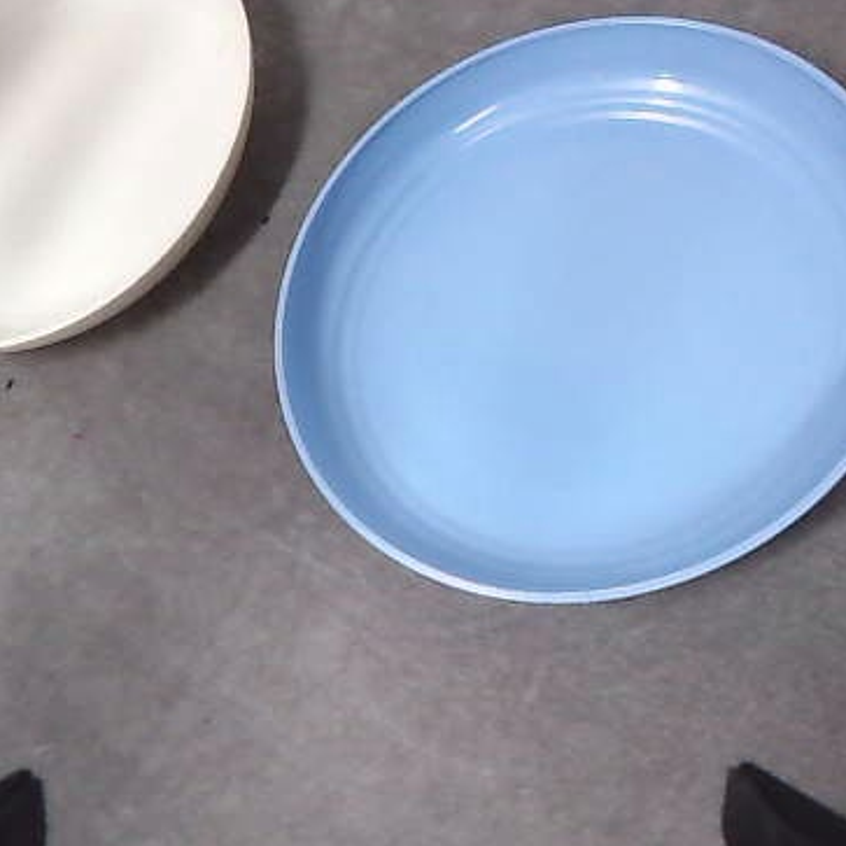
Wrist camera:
required lateral move for the blue plate at x=602, y=306: Right
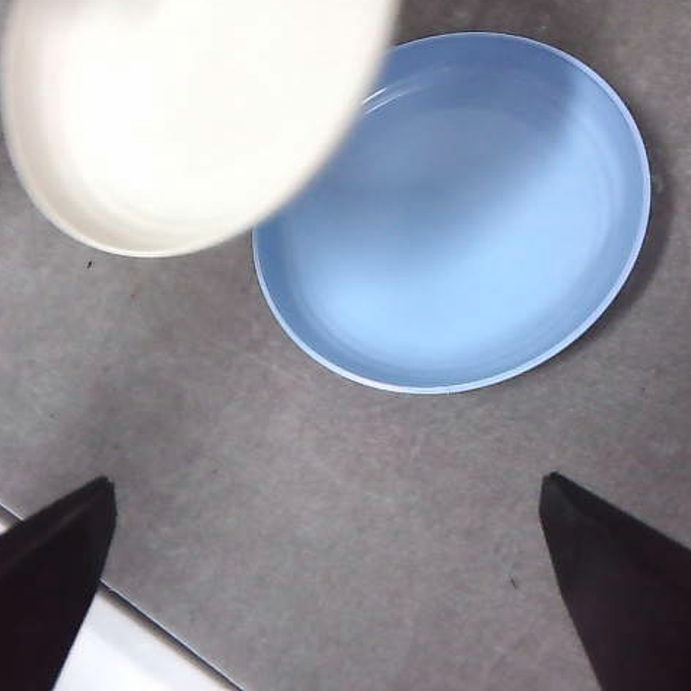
required lateral move for the blue plate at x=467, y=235: Right
